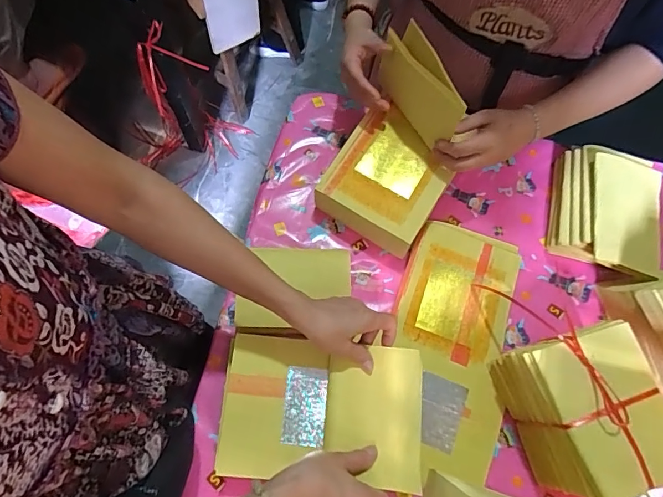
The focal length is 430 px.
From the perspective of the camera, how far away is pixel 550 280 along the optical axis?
0.669m

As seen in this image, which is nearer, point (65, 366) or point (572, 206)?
point (65, 366)

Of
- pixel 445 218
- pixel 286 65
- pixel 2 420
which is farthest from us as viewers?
pixel 286 65

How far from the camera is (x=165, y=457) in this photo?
0.466 metres

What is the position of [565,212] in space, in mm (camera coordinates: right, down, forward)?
(342, -55, 653)

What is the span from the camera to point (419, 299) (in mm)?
651

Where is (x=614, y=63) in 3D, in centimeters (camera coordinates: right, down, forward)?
(37.7, -24.8, 58.8)

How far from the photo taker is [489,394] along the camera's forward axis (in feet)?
2.011

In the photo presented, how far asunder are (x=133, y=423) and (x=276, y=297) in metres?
0.183

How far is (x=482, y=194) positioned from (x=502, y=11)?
26.7 cm

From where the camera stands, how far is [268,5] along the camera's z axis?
4.892ft

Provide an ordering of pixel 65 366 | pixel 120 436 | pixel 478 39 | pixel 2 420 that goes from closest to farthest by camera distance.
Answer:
1. pixel 2 420
2. pixel 65 366
3. pixel 120 436
4. pixel 478 39

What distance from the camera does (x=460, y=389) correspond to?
61.6 cm

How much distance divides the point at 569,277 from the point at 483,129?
0.880 feet

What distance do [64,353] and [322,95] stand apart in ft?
1.940

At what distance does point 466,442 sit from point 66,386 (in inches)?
19.43

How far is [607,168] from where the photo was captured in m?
0.636

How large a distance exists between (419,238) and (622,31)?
370mm

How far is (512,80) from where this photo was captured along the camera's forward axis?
625 millimetres

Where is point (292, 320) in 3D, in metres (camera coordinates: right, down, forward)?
(-0.043, 0.078, 0.479)

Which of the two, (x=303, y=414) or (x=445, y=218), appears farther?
(x=445, y=218)

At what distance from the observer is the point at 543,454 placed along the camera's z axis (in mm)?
558

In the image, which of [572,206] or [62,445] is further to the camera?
[572,206]
